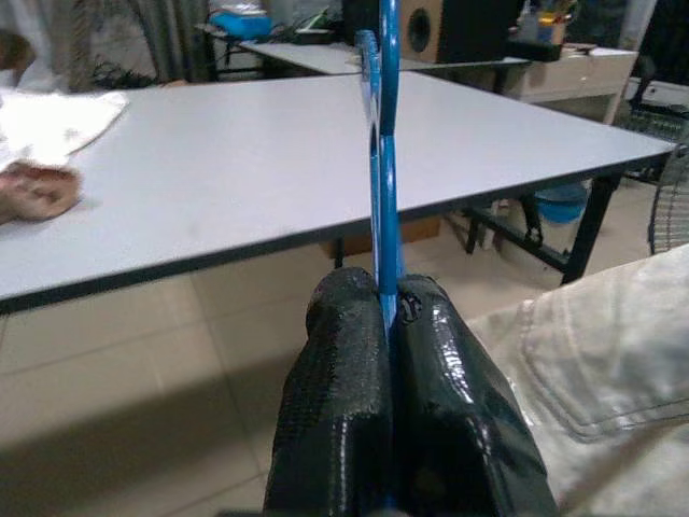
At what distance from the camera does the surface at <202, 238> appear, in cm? 38.2 cm
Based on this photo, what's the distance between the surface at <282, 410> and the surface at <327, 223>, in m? 0.345 m
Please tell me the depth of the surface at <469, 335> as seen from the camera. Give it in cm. 7.0 cm
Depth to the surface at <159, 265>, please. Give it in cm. 33.2 cm
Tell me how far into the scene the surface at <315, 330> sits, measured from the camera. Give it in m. 0.074 m
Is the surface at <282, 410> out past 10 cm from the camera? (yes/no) no
